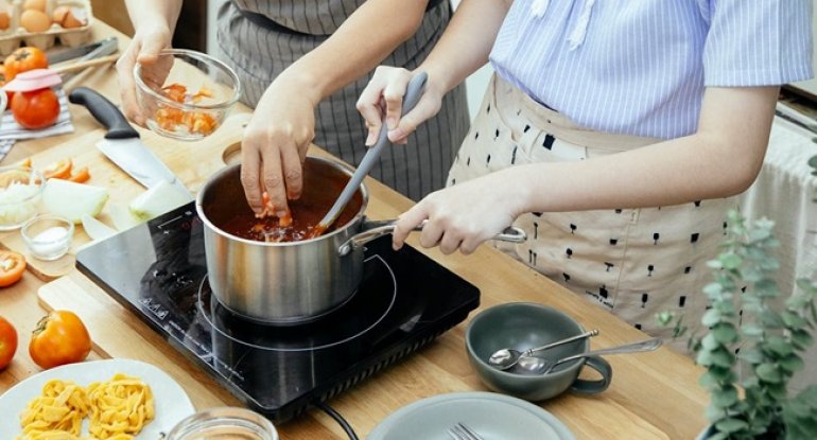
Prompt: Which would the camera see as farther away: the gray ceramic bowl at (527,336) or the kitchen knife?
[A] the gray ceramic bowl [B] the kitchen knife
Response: B

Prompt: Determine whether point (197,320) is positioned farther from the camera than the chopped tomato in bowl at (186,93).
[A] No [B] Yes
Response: A

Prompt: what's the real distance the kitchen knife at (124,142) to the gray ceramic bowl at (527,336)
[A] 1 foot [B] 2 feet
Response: B

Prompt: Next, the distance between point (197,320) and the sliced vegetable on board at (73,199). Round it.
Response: 1 foot.

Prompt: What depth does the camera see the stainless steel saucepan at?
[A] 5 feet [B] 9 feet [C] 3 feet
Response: A

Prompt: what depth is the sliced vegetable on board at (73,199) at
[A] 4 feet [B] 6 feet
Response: B

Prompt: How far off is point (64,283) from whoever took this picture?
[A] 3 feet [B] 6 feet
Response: B

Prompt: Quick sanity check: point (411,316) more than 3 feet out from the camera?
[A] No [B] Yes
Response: B

